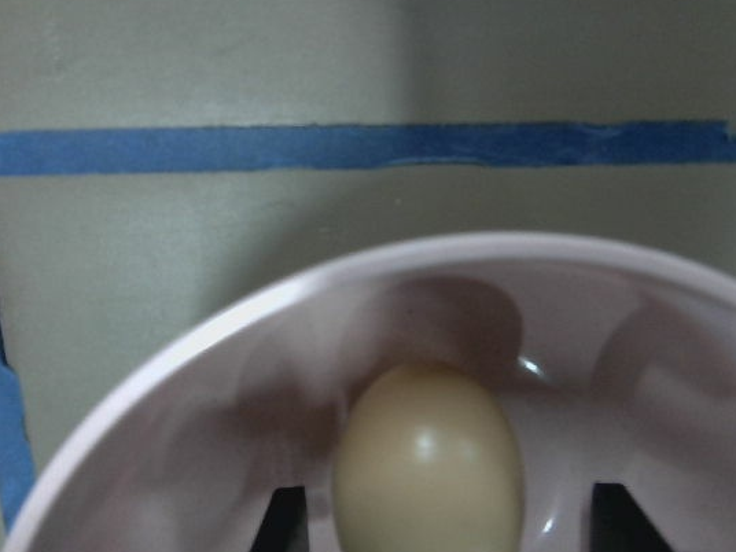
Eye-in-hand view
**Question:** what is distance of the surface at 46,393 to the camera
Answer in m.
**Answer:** Roughly 0.158 m

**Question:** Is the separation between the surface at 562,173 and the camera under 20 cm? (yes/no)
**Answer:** Yes

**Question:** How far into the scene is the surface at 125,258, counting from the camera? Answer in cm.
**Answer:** Roughly 15.1 cm

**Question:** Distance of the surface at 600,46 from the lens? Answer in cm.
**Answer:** Roughly 14.2 cm

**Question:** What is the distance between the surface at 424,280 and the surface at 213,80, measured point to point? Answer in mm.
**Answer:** Roughly 65 mm

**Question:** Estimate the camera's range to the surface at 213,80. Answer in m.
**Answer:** Roughly 0.142 m

